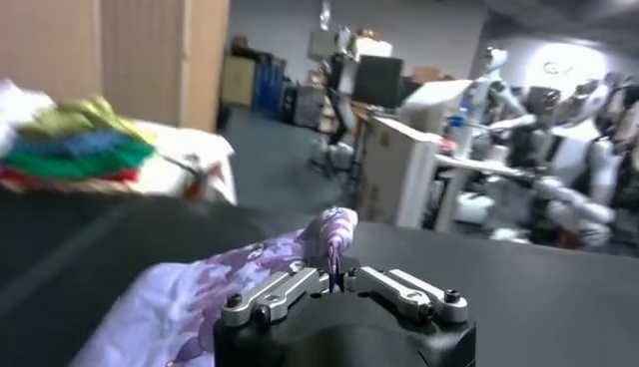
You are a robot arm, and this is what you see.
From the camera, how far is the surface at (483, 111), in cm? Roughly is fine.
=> 279 centimeters.
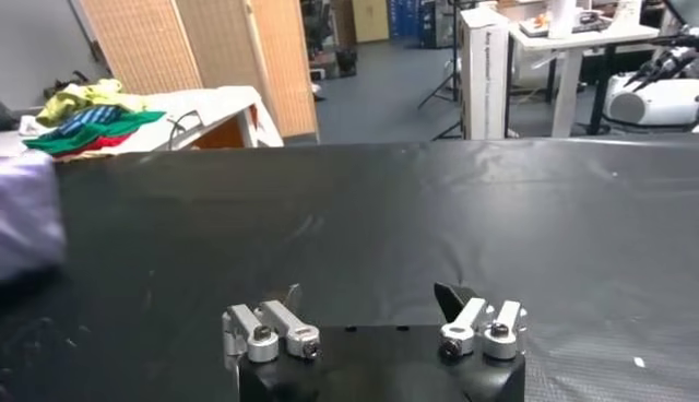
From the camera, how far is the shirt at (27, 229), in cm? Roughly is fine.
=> 40 centimeters.
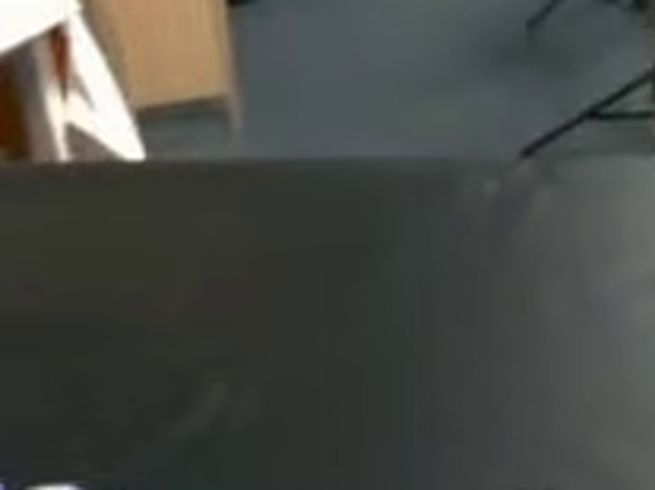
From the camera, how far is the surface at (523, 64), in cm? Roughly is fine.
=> 308 centimeters.
